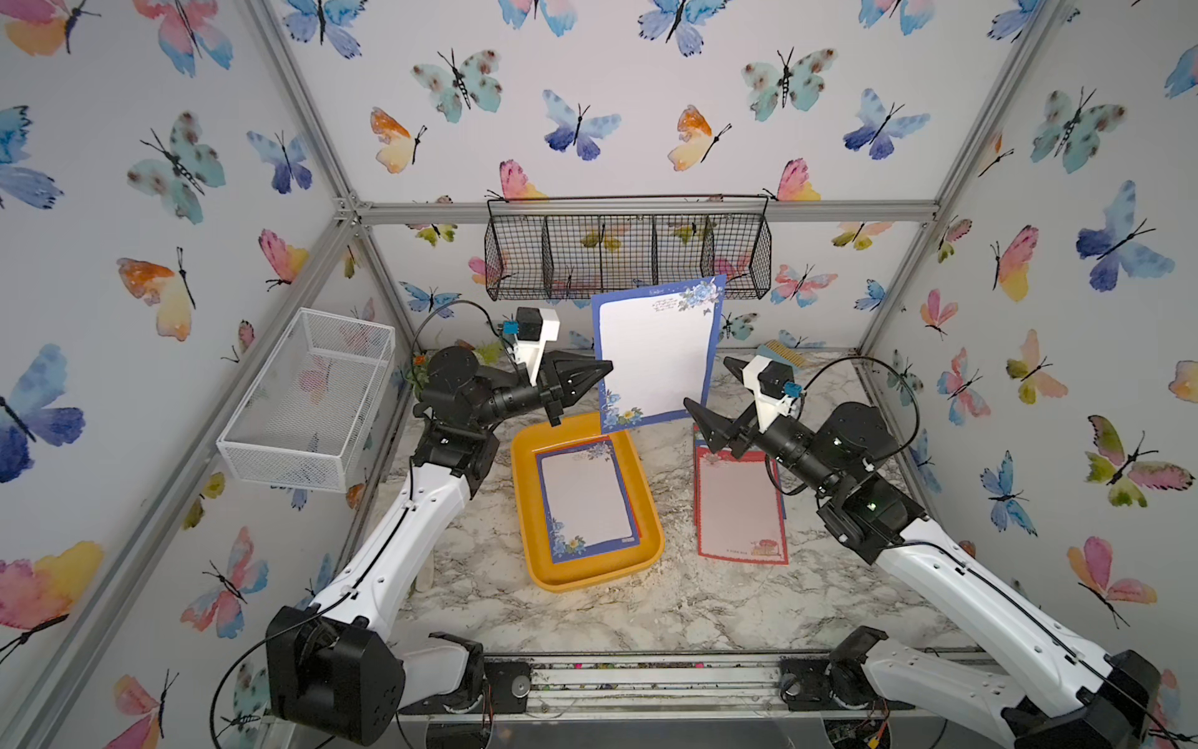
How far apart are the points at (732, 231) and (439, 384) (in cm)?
70.7
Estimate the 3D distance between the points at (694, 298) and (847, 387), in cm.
75.5
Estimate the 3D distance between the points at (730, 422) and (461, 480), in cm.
32.0
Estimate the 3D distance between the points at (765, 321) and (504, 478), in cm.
74.9
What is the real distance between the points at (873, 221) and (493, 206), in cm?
79.0
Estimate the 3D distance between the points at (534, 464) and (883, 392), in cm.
89.8
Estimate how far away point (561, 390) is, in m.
0.601
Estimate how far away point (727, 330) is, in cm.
123.2
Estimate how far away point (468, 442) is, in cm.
56.3
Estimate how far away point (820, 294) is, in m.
1.141
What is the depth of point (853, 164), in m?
0.891
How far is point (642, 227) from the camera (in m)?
0.961
